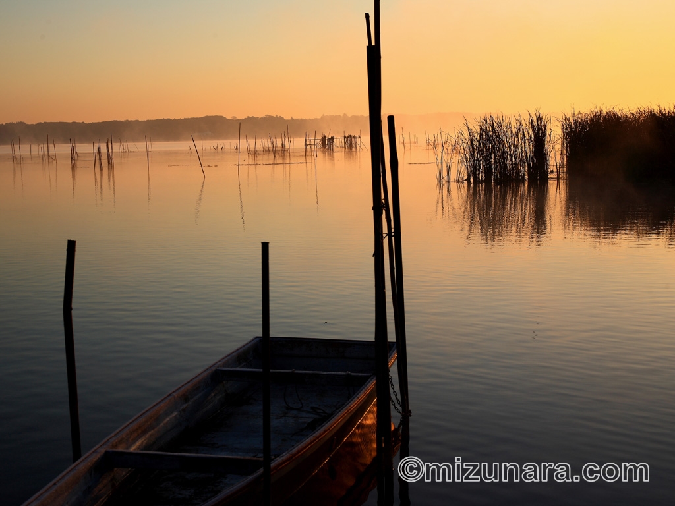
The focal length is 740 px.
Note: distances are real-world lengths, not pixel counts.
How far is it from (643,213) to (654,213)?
251 millimetres

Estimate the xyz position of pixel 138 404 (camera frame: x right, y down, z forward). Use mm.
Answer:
(-1608, 1230, 5961)

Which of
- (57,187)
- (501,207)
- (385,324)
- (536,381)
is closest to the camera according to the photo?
(385,324)

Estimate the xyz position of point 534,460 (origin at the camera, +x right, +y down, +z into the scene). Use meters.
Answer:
(1.30, 1.37, 4.88)

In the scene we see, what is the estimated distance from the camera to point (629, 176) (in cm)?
2475

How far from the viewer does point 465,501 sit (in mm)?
4461

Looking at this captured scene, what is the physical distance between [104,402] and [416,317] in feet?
12.0

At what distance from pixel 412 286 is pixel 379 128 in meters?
5.39

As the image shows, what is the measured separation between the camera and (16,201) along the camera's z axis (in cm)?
2258

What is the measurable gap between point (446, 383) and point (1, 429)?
3.52 meters

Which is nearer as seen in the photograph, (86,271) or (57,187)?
(86,271)

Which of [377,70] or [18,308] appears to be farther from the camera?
[18,308]

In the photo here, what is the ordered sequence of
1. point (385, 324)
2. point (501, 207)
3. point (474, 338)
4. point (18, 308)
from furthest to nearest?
point (501, 207)
point (18, 308)
point (474, 338)
point (385, 324)

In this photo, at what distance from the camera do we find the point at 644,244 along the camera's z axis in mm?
12836

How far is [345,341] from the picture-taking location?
6.25 m

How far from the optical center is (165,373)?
666cm

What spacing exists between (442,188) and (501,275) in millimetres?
14469

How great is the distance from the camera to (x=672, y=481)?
4535mm

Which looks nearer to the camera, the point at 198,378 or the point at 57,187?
the point at 198,378

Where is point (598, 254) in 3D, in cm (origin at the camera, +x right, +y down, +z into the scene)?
(425, 3, 1198)

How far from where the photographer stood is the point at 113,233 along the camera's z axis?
15.4 m

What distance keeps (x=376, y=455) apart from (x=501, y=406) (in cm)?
119

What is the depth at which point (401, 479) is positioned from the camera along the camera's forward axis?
4.84m
